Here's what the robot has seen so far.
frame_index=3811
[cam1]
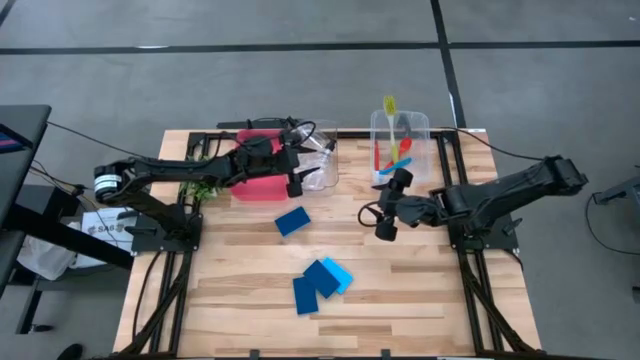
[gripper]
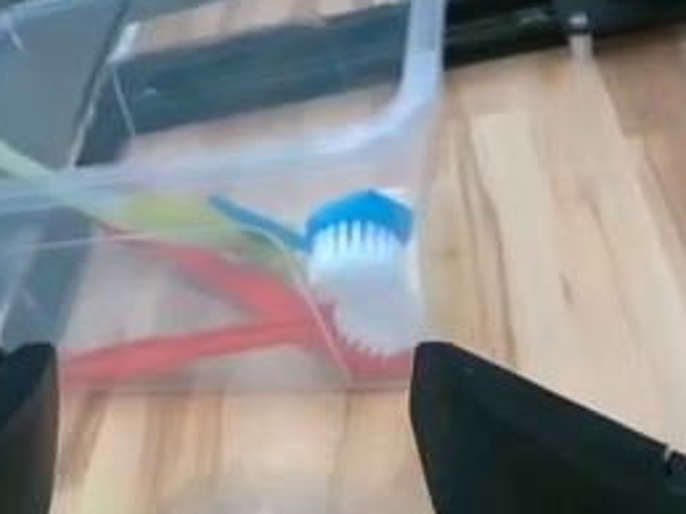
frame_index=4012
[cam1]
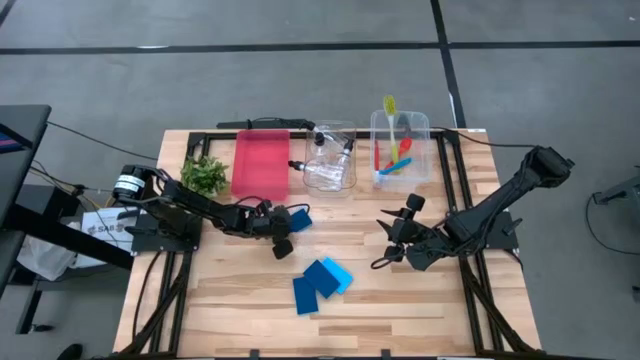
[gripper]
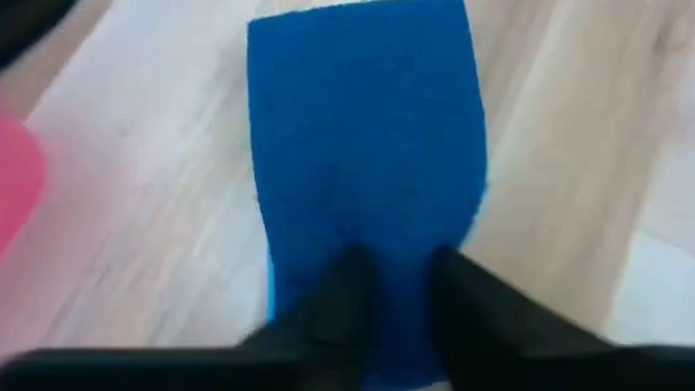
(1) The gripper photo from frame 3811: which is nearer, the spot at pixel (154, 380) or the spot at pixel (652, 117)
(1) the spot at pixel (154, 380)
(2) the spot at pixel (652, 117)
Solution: (1)
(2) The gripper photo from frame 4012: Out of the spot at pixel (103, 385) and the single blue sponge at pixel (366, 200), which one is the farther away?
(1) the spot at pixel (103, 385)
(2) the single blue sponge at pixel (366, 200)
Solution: (2)
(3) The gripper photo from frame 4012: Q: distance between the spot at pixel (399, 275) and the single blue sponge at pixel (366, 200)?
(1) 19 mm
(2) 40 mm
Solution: (1)
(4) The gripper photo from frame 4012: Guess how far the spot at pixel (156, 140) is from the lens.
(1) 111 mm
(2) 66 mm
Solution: (1)
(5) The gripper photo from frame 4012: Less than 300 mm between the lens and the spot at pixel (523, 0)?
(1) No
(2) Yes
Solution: (2)
